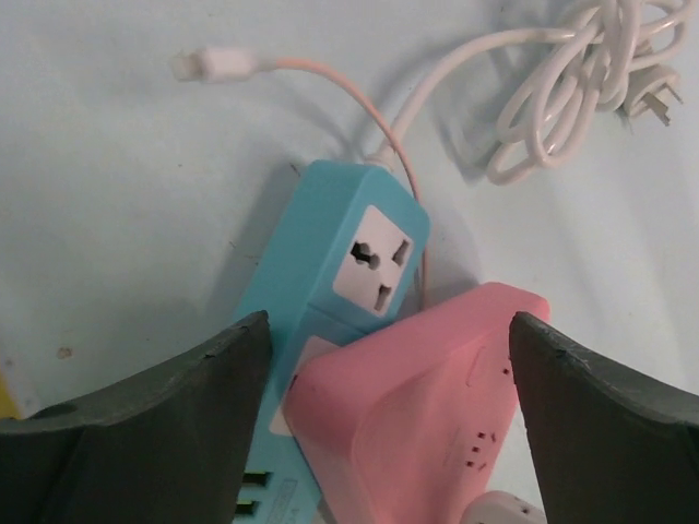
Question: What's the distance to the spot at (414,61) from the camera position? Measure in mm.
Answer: approximately 225 mm

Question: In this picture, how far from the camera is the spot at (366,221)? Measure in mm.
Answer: approximately 167 mm

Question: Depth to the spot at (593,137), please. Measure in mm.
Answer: approximately 288 mm

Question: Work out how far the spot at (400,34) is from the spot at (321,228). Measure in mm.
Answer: approximately 116 mm

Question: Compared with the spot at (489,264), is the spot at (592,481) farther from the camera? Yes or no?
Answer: no

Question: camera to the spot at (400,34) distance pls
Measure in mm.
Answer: approximately 221 mm

